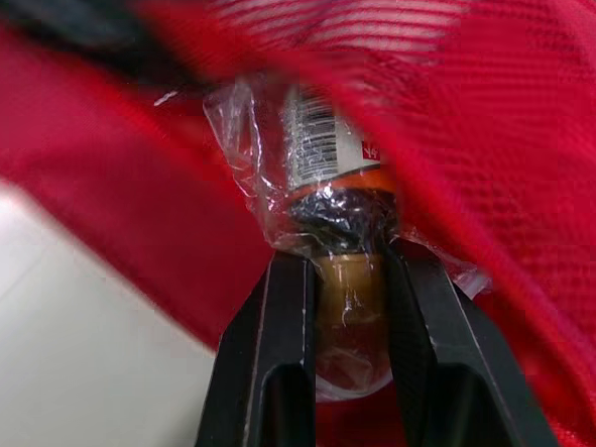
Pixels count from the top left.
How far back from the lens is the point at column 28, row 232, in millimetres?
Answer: ~124 millimetres
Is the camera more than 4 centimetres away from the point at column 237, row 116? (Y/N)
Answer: Y
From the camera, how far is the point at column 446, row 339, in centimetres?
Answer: ~6.0 centimetres
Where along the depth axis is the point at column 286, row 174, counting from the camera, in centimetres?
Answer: ~8.9 centimetres
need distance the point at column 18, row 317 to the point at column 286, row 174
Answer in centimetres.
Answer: ~9.6 centimetres
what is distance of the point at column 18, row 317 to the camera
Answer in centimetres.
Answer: ~11.8 centimetres
